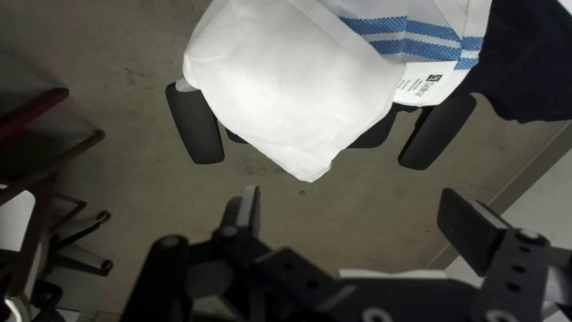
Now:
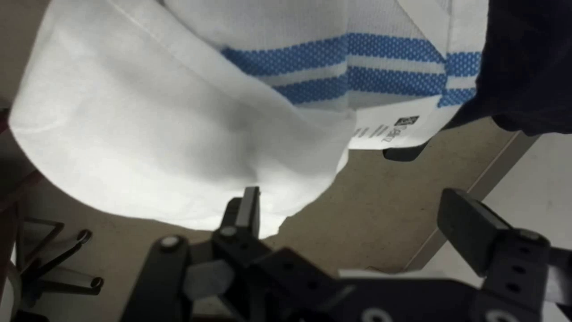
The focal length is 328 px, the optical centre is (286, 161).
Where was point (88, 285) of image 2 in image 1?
[99, 266]
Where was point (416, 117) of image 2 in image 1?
[440, 75]
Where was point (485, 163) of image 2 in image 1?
[492, 193]
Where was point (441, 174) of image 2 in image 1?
hidden
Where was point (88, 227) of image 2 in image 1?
[108, 208]
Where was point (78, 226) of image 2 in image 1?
[99, 207]
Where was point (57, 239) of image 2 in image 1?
[78, 217]
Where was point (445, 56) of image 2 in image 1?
[461, 38]
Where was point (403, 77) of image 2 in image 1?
[435, 48]
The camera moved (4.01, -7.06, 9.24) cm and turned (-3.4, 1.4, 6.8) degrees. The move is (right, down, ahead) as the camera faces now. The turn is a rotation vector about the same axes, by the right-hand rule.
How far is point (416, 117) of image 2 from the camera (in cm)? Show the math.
In image 1: (440, 75)
Lens distortion: small
Corrected for the turn = (440, 75) rotated by (3.4, -1.4, -6.8) degrees = (421, 37)
Disparity in y = 37 - 117 = -80 px
Pixels from centre = 37 - 161 = -124 px
Depth = (focal length × move down - pixels from centre × move ahead) / disparity = (328 × (-7.06) - (-124) × 9.24) / (-80) = (-2315.68 - (-1145.76)) / (-80) = -1169.92 / (-80) = 14.6 cm
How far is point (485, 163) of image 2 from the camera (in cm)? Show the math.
In image 1: (492, 193)
Lens distortion: small
Corrected for the turn = (492, 193) rotated by (3.4, -1.4, -6.8) degrees = (482, 149)
Disparity in y = 149 - 163 = -14 px
Pixels from centre = 149 - 161 = -12 px
Depth = (focal length × move down - pixels from centre × move ahead) / disparity = (328 × (-7.06) - (-12) × 9.24) / (-14) = (-2315.68 - (-110.88)) / (-14) = -2204.8 / (-14) = 157.5 cm
